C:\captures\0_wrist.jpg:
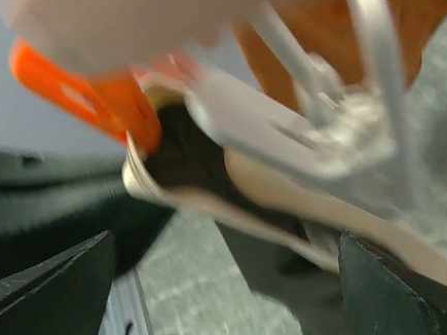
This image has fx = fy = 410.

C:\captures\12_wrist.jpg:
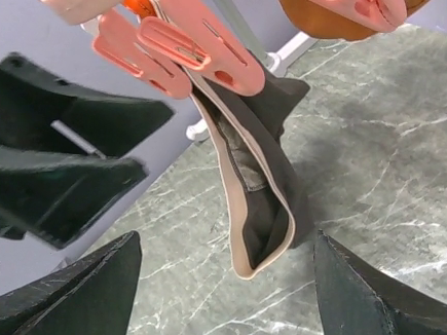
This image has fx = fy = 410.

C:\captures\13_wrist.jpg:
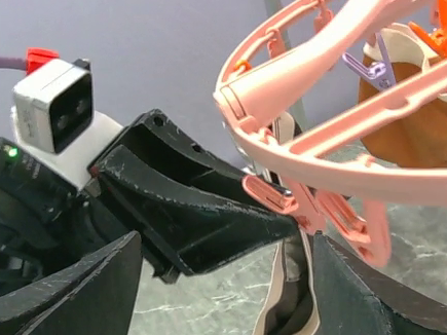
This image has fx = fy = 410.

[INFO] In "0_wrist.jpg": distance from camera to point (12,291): 9 cm
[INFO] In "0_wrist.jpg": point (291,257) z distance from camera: 19 cm
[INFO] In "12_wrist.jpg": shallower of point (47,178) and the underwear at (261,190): point (47,178)
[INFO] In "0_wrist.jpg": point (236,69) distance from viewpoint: 62 cm
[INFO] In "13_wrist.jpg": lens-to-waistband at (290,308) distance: 44 cm
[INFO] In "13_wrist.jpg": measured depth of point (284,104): 23 cm
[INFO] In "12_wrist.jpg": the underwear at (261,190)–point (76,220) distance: 21 cm
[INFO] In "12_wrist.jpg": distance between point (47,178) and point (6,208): 3 cm
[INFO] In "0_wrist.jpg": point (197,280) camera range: 60 cm
